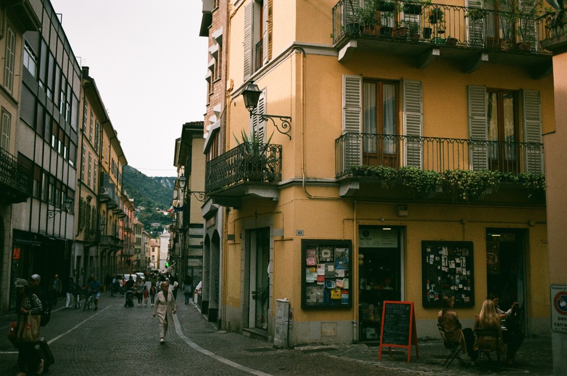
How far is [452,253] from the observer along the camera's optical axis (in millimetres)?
14773

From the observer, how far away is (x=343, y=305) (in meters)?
13.9

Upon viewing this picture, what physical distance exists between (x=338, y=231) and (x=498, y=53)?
6.29 metres

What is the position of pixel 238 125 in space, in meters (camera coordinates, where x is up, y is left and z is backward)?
(2.08, 1.49, -18.62)

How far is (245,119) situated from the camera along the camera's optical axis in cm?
1795

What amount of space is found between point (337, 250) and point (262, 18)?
25.5ft

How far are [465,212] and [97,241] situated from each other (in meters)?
35.8

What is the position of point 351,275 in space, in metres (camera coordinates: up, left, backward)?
(-2.19, -1.69, -14.04)

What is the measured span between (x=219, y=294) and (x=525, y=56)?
12.0 meters

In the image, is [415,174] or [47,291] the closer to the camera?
[415,174]

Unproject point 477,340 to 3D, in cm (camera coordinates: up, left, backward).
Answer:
(-287, -366, -1063)

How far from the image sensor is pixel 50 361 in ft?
35.0

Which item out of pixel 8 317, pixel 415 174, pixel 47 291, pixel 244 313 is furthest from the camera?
pixel 47 291

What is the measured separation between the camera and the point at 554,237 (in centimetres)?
905

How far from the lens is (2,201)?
71.9ft

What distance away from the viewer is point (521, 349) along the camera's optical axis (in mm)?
13008

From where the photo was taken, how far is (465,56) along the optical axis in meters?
14.9

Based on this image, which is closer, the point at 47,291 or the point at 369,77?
the point at 369,77

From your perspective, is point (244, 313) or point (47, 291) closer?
point (244, 313)

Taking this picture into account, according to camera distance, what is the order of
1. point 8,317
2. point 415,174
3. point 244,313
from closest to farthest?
point 415,174, point 244,313, point 8,317

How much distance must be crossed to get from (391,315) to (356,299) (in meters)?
2.22

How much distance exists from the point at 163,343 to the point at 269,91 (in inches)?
296

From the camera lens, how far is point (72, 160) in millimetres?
35531
